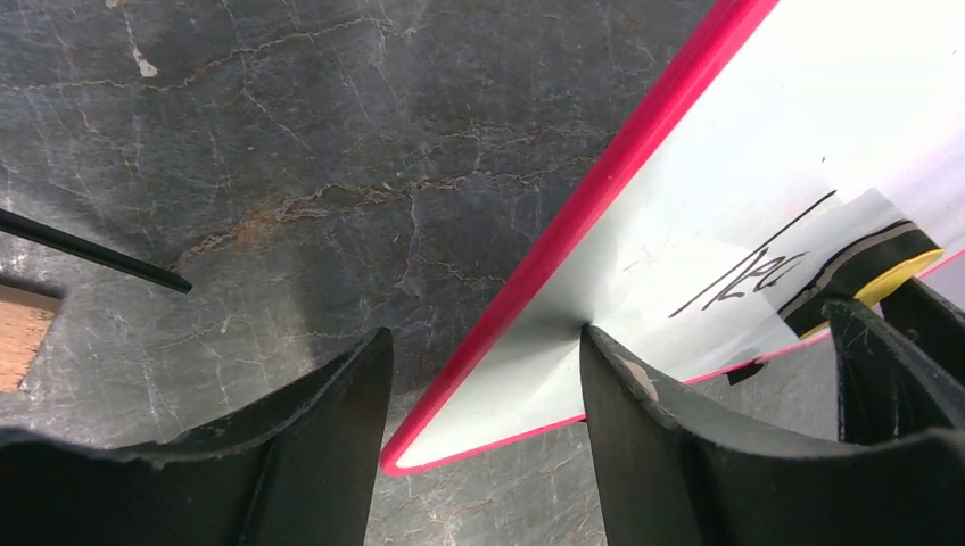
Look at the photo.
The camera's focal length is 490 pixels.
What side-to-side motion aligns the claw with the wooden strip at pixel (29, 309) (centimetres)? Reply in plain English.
12.1 cm left, more or less.

